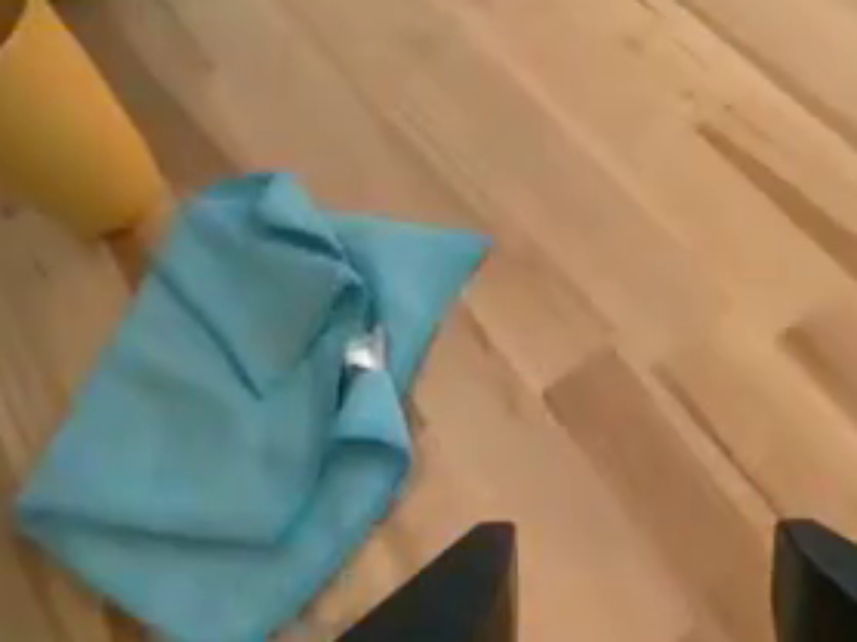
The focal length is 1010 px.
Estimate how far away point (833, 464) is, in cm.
38.8
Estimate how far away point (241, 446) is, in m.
0.438
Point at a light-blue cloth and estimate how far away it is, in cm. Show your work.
Location: (211, 492)
Endpoints: (138, 617), (364, 217)
Size in the image = √((364 - 138)² + (617 - 217)²) = 459 px
Real size ≈ 20.5 cm
Depth = focal length × real size / size in the image = 1010 × 20.5 / 459 = 45.1 cm
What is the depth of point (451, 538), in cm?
41.0
